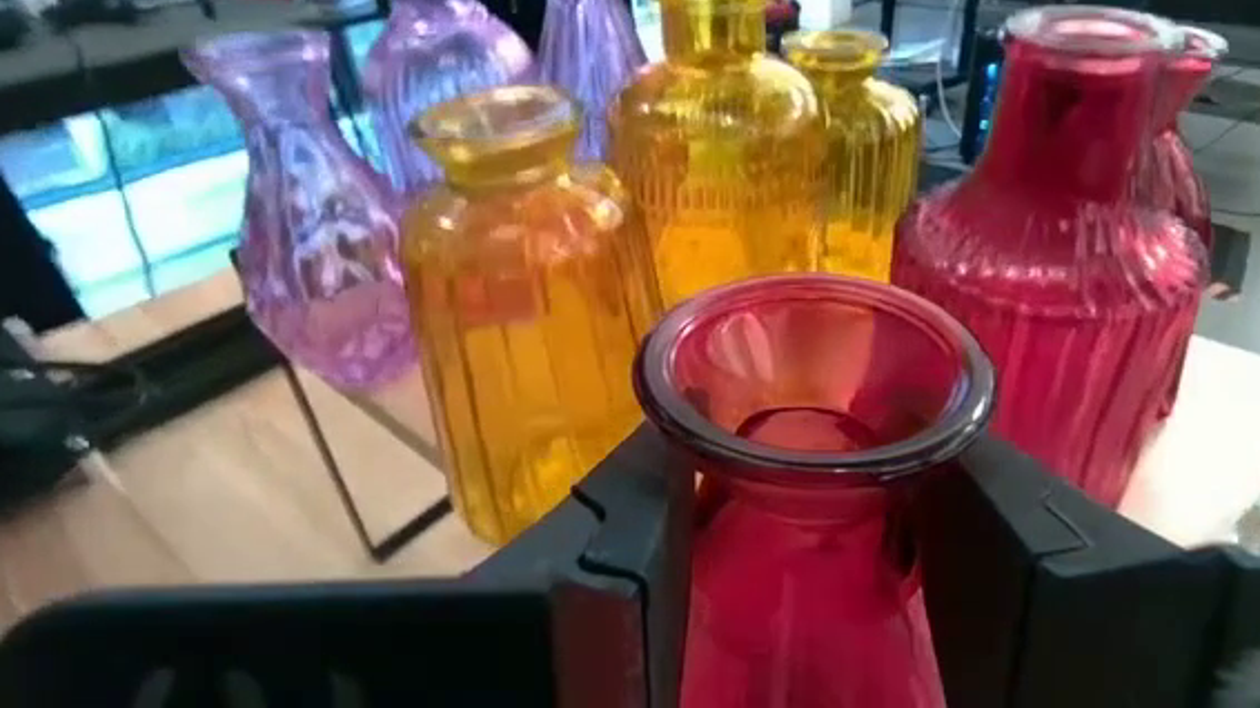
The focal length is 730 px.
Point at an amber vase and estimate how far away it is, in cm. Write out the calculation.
Position in the image: (715, 114)
Edges: (610, 149), (815, 98)
Apparent span = √((815 − 610)² + (149 − 98)²) = 211 px
Real span ≈ 5.7 cm
Distance = focal length × real span / apparent span = 730 × 5.7 / 211 = 19.7 cm
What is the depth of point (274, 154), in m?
0.212
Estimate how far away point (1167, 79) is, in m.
0.173
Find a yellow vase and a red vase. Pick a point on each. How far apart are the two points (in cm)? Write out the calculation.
Yellow vase: pixel (530, 292), depth ≈ 15.0 cm
Red vase: pixel (1065, 270), depth ≈ 13.1 cm
Offset in the image plane ≈ 10.2 cm
Depth offset = 15.0 − 13.1 = 1.9 cm
Total distance = √(offset in the image plane² + depth offset²) = √(10.2² + 1.9²) = 10.4 cm
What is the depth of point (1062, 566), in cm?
6.1
